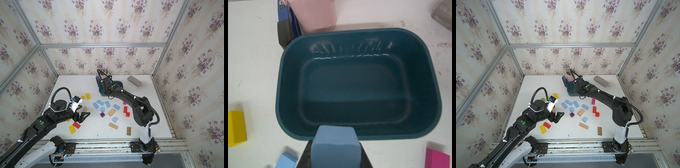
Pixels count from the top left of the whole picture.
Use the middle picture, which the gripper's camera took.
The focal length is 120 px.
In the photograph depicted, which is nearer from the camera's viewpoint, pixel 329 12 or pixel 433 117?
pixel 433 117

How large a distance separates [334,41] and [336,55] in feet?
0.131

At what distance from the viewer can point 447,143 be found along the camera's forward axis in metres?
0.217

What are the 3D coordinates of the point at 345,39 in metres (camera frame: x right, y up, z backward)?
(0.011, 0.077, -0.219)

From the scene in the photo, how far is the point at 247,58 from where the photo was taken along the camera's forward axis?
275 millimetres

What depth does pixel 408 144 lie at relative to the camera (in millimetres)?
219

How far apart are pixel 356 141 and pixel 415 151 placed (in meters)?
0.199

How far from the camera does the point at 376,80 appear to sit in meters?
0.246

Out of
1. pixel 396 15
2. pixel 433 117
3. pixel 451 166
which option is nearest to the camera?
pixel 433 117

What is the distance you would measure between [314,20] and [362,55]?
11.9 cm

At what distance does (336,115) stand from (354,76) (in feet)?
0.267

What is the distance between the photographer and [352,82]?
24.7cm

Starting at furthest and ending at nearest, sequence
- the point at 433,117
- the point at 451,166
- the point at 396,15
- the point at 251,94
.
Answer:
the point at 396,15, the point at 251,94, the point at 451,166, the point at 433,117

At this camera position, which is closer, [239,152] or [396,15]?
[239,152]

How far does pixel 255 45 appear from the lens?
283 millimetres

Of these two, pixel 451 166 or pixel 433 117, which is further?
pixel 451 166

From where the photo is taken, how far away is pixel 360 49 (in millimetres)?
247

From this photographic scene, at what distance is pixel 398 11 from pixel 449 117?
24.2 cm

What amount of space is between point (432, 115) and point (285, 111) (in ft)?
0.727

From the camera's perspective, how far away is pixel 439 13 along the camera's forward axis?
0.261 meters

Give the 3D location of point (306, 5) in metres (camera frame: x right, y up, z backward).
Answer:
(-0.060, 0.129, -0.204)

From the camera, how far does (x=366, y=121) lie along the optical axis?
0.750 ft

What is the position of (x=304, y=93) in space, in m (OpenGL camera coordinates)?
(-0.075, -0.019, -0.245)
